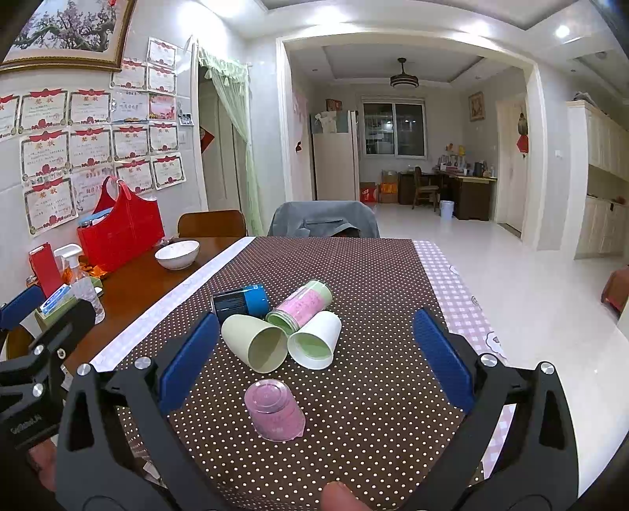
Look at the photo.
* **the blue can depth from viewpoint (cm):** 45
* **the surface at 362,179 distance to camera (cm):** 507
